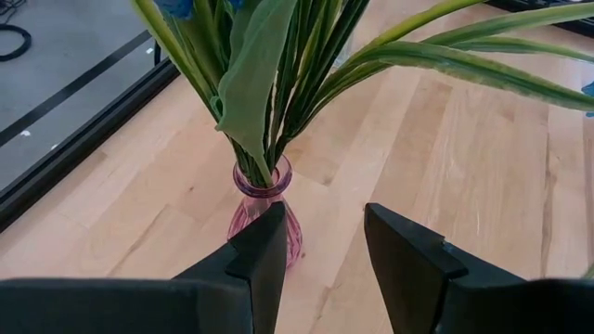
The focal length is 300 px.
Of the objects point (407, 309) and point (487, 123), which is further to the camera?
point (487, 123)

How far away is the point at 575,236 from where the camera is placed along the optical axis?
333 millimetres

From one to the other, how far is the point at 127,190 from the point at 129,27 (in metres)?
1.915

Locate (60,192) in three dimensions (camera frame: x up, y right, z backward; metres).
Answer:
(-0.024, -0.249, -0.310)

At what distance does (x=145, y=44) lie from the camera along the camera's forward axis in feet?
5.654

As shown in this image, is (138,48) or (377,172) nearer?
(377,172)

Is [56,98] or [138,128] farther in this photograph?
[56,98]

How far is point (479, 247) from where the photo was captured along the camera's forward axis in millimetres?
317

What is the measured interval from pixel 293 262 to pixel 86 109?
1584 mm

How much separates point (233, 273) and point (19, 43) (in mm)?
2312

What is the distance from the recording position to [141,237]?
29.4 cm

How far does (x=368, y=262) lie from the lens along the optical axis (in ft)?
0.983

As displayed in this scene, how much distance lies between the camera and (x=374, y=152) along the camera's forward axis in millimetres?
372

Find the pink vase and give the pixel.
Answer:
(263, 206)

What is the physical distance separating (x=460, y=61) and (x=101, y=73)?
1897mm

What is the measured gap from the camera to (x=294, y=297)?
0.907 feet

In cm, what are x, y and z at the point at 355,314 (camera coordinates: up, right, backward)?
(-13.2, 5.1, -27.3)

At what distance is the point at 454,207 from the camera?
1.118 ft
